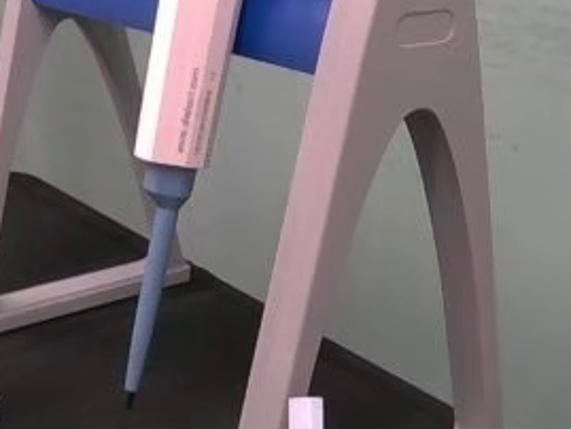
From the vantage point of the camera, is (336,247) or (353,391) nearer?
(336,247)

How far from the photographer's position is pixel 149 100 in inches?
12.59

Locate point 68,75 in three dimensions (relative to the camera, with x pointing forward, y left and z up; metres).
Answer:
(1.307, 0.342, 0.219)

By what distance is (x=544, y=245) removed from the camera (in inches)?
28.19

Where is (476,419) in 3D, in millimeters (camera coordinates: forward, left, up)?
(390, -88, -95)

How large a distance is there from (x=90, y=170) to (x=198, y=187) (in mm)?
339

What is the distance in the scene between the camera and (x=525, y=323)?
749mm

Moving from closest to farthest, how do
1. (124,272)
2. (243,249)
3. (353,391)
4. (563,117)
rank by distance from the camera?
(353,391)
(124,272)
(563,117)
(243,249)

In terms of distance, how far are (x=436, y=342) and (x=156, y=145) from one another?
1.828ft

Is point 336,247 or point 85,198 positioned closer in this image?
point 336,247

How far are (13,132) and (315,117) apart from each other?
0.27 m

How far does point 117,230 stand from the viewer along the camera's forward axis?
2.265 ft

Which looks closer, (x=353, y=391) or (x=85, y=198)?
(x=353, y=391)

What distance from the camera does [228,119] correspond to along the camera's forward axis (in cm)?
98.6

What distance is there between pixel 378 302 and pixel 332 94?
60.9cm

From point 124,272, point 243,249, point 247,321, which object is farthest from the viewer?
point 243,249

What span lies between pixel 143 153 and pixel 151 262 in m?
0.05

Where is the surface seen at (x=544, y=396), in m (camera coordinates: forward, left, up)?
(0.751, -0.230, -0.162)

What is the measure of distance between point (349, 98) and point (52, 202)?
52.8cm

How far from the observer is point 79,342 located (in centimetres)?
51.8

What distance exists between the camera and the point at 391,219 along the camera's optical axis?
826 millimetres

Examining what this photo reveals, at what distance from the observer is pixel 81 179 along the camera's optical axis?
1.36m

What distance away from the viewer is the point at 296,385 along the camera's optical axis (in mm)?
293
